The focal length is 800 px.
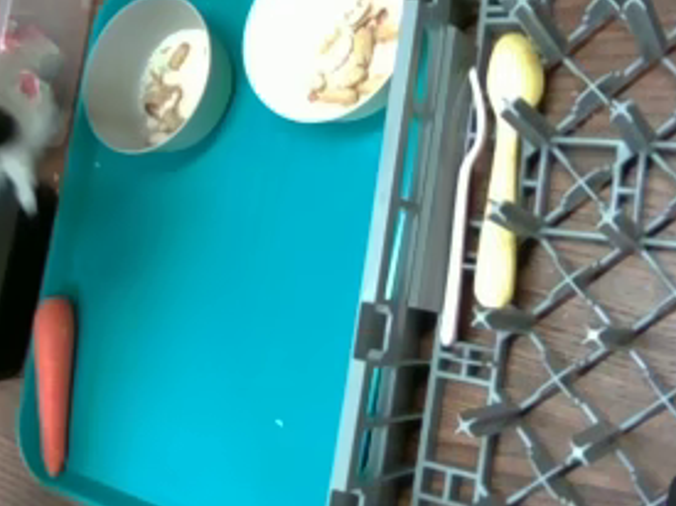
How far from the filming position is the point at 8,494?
25.61 inches

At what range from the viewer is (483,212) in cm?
46.1

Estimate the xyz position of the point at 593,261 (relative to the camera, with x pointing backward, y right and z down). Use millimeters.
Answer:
(-447, 139, 4)

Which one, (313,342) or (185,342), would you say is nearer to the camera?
(313,342)

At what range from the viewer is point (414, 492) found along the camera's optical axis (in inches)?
18.45

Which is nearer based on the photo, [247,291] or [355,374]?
[355,374]

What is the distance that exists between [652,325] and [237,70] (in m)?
0.33

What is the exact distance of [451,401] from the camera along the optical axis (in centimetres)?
47.3

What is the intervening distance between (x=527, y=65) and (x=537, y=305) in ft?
0.45

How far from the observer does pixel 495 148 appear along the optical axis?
1.509ft

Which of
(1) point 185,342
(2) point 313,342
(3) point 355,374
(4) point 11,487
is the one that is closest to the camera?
(3) point 355,374

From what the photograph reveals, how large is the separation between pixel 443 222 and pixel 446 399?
0.342 feet

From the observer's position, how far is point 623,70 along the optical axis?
17.45 inches

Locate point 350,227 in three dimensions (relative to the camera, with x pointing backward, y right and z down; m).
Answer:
(-0.528, 0.007, -0.017)

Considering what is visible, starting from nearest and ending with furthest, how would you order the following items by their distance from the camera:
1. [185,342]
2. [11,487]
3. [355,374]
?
[355,374], [185,342], [11,487]

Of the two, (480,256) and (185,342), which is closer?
(480,256)

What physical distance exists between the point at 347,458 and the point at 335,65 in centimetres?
26.4

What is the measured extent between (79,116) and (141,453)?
27.5 cm

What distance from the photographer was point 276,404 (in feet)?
1.76

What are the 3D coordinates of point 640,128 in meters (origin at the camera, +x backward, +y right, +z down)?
(-0.400, 0.149, -0.062)

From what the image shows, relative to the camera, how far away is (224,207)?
0.57m

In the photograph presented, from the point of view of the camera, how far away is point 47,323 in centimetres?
61.5

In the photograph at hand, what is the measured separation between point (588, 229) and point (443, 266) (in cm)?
8.2
